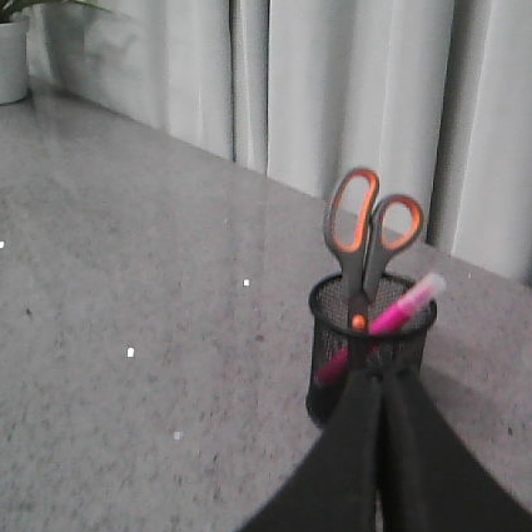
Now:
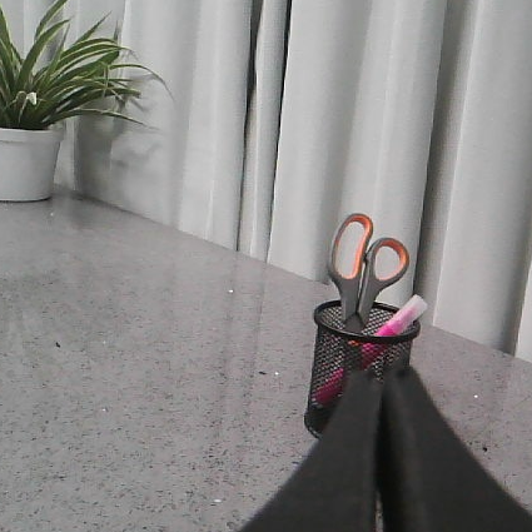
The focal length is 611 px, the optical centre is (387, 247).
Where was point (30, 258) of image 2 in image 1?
[0, 187]
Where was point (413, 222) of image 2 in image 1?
[429, 137]
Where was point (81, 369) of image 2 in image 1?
[54, 348]
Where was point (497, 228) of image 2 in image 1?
[528, 149]
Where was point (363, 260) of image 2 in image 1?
[368, 224]
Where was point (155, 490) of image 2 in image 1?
[135, 523]
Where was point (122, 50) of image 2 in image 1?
out of view
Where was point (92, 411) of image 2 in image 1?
[64, 409]
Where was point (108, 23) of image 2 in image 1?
out of view
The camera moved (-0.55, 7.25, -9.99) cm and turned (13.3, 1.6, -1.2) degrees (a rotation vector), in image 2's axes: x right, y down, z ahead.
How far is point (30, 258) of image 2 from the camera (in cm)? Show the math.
Same point in image 1: (0, 187)
Lens distortion: small
Without the rotation = (0, 187) rotated by (-13.3, -1.6, 1.2) degrees = (-26, 321)
Shift in y = 321 - 258 = 63 px
Pixels from centre = 321 - 247 = 74 px
Depth = (focal length * move down - pixels from centre * move ahead) / shift = (611 * 7.25 - 74 * (-9.99)) / 63 = (4429.75 - (-739.26)) / 63 = 5169.01 / 63 = 82.0 cm
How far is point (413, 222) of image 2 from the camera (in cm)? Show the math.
Same point in image 1: (429, 137)
Lens distortion: small
Without the rotation = (429, 137) rotated by (-13.3, -1.6, 1.2) degrees = (412, 281)
Shift in y = 281 - 222 = 59 px
Pixels from centre = 281 - 247 = 34 px
Depth = (focal length * move down - pixels from centre * move ahead) / shift = (611 * 7.25 - 34 * (-9.99)) / 59 = (4429.75 - (-339.66)) / 59 = 4769.41 / 59 = 80.8 cm
